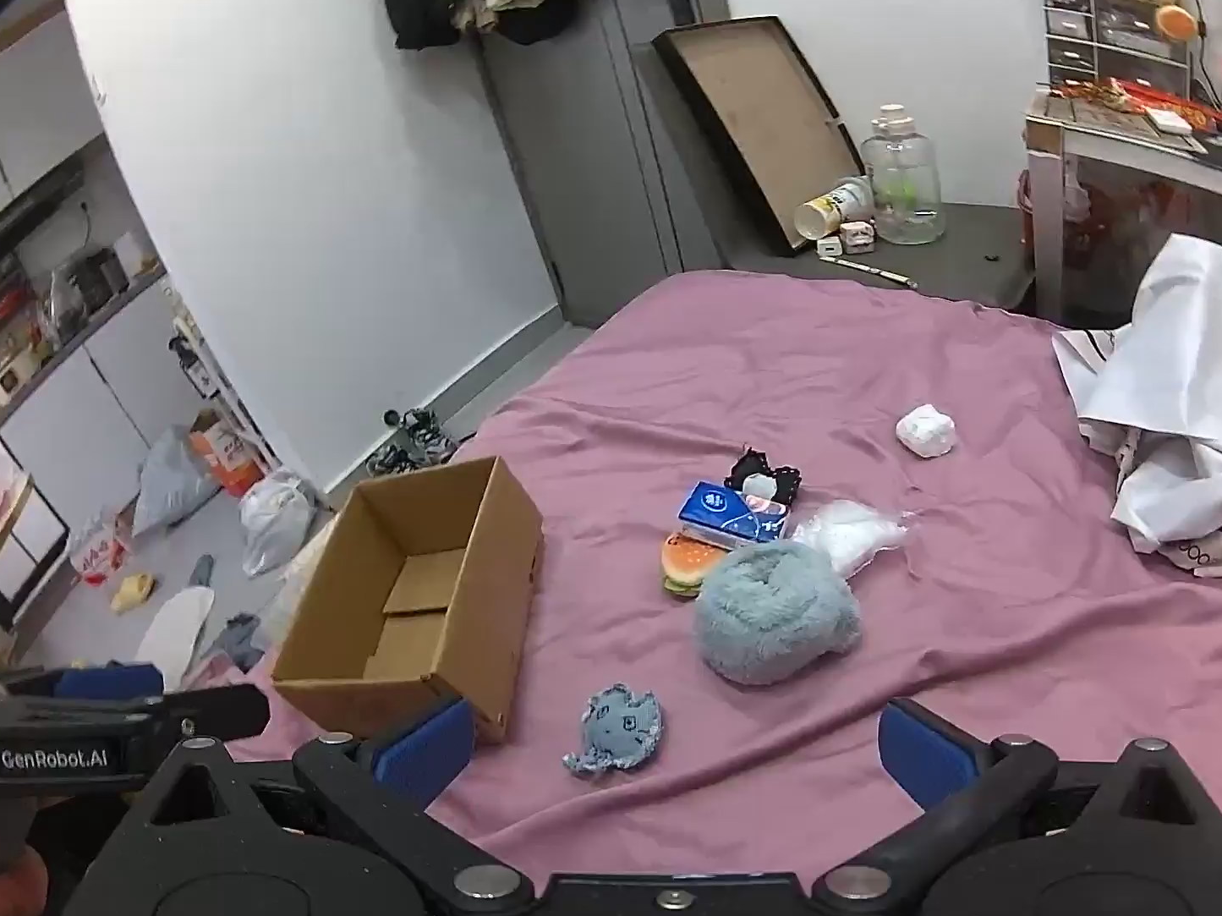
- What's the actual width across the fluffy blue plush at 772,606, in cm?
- 9.3cm
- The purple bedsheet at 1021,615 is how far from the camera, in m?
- 0.345m
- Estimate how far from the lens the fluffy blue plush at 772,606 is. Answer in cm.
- 34.2cm
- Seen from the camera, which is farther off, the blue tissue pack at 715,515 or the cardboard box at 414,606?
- the cardboard box
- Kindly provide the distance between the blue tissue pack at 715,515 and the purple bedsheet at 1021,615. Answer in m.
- 0.215m
